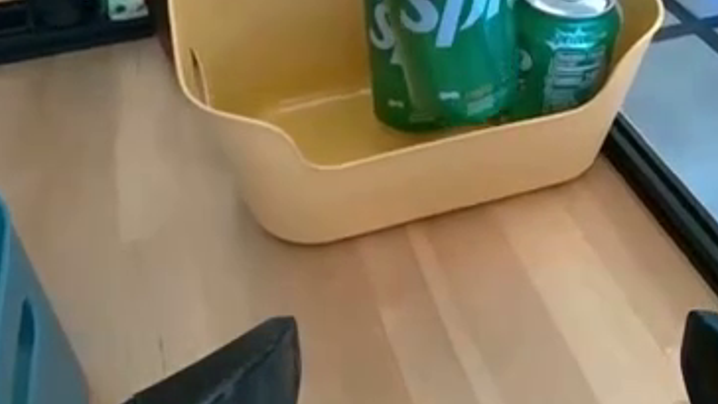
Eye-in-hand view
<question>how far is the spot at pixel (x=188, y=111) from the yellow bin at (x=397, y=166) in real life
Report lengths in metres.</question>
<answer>0.242</answer>
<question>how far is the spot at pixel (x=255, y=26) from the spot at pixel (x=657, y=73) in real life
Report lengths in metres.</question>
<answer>1.747</answer>
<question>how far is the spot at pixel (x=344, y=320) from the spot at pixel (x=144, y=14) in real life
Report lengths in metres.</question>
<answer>0.385</answer>
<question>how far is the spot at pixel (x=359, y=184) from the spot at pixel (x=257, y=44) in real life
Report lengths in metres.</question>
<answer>0.164</answer>
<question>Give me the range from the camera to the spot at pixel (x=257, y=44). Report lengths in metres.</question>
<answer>0.468</answer>
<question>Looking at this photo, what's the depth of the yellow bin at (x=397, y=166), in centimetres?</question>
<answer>35.8</answer>
